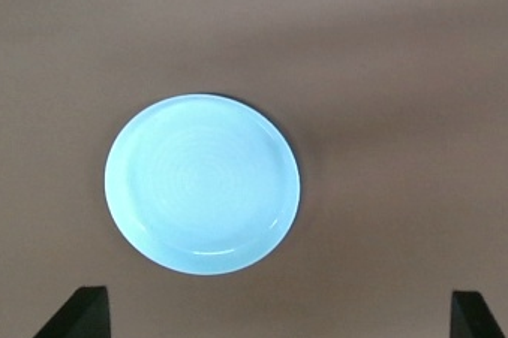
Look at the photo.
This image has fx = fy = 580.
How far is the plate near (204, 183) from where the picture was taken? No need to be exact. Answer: Looks like 57 cm.
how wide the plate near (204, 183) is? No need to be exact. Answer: Around 19 cm across.
